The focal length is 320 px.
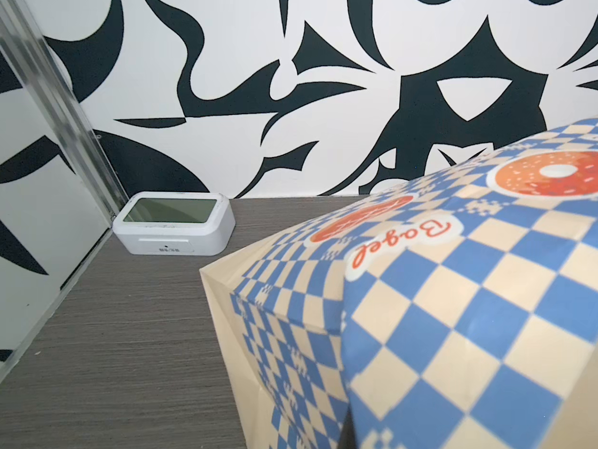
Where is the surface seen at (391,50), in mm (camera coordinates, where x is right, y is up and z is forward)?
(135, 235, 442)

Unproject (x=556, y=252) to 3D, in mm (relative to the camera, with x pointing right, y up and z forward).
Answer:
(51, -5, 54)

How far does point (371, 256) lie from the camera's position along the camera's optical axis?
0.078 metres

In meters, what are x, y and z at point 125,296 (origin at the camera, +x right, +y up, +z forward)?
(-0.203, -0.082, 0.448)

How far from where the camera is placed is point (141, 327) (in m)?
0.410

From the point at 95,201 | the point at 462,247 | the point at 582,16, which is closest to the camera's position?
the point at 462,247

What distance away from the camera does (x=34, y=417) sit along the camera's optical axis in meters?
0.355

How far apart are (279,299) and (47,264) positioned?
53.6 centimetres

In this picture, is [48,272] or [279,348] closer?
[279,348]

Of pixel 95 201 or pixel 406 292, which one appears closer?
pixel 406 292

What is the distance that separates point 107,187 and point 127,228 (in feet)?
0.551

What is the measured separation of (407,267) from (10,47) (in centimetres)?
59.0

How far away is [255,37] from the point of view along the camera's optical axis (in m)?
0.460

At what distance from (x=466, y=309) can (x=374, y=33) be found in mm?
467

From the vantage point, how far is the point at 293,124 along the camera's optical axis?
52.5 centimetres

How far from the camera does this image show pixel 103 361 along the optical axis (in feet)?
1.269

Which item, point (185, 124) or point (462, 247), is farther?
point (185, 124)

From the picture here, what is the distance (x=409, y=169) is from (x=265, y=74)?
272 millimetres

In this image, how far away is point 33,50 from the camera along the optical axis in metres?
0.493

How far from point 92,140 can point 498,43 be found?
624mm

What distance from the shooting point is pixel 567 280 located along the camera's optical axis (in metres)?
0.050

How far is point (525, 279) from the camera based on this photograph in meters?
0.054

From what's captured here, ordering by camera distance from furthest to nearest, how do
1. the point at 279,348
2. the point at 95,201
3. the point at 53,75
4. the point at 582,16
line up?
the point at 95,201 → the point at 53,75 → the point at 582,16 → the point at 279,348
